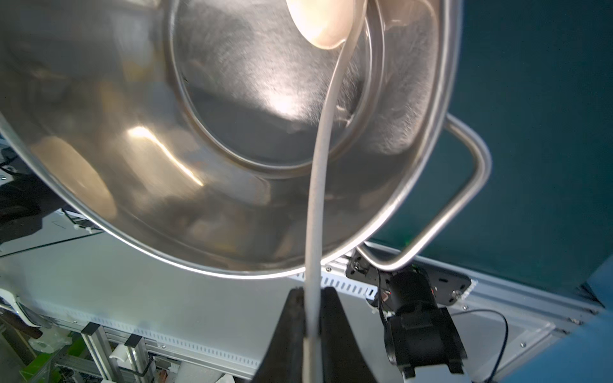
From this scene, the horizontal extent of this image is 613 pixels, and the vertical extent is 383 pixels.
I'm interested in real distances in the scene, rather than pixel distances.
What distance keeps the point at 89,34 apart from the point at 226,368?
2.516 ft

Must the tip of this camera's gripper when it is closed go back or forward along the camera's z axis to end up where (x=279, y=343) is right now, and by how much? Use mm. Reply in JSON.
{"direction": "back", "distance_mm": 32}

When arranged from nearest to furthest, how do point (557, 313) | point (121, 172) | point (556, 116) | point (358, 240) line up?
point (358, 240) < point (121, 172) < point (556, 116) < point (557, 313)

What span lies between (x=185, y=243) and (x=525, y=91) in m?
0.385

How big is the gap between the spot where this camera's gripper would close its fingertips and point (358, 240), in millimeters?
57

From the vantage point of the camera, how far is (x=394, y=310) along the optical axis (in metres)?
0.319

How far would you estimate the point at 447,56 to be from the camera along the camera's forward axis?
0.095m

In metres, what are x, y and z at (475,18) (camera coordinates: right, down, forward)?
(0.172, -0.155, 0.217)

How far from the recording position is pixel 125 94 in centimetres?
19.3

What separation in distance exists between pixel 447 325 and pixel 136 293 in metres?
0.631

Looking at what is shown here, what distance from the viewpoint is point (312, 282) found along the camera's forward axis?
83mm

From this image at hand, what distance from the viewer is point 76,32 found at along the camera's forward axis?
0.500 feet

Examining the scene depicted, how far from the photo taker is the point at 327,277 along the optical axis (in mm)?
402

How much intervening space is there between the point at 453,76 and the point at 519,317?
50.9 cm

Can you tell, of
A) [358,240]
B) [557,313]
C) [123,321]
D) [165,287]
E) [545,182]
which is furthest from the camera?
[123,321]

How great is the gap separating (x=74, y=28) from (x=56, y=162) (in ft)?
0.292

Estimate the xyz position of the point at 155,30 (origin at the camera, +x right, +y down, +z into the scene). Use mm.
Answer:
(-160, -148, 225)

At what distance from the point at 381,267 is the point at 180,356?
2.361 feet

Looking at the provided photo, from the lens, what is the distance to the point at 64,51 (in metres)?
0.150

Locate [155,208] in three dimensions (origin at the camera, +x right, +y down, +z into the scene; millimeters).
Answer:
(-143, 23, 202)

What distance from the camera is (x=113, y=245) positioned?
1.443ft

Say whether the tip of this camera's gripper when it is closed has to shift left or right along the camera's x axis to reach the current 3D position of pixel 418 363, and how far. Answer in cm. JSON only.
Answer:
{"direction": "right", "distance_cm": 12.4}

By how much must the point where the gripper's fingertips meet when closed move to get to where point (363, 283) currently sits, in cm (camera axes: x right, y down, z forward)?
(10.6, 12.5, 30.3)

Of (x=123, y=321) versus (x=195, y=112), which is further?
(x=123, y=321)

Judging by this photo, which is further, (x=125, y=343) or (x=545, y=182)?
(x=125, y=343)

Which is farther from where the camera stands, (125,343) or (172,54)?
(125,343)

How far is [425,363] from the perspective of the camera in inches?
9.30
